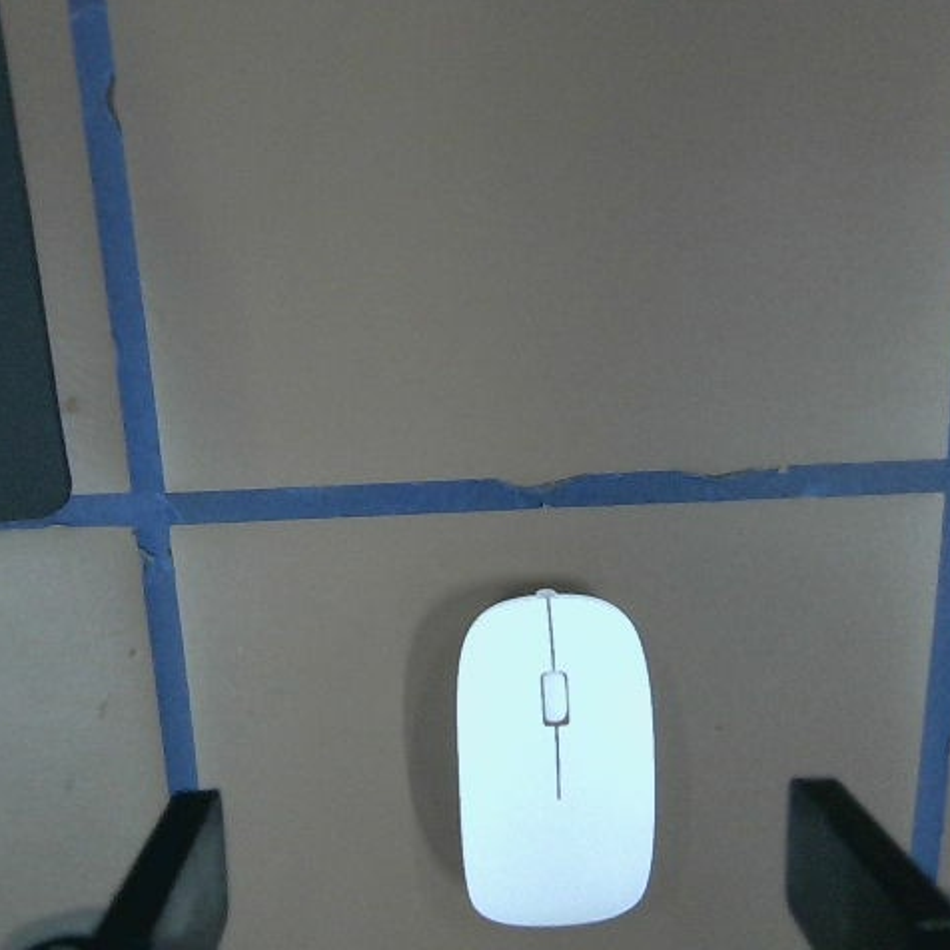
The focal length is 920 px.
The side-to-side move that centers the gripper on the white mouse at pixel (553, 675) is 23 mm right.
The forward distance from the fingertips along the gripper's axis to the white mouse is 110 mm.
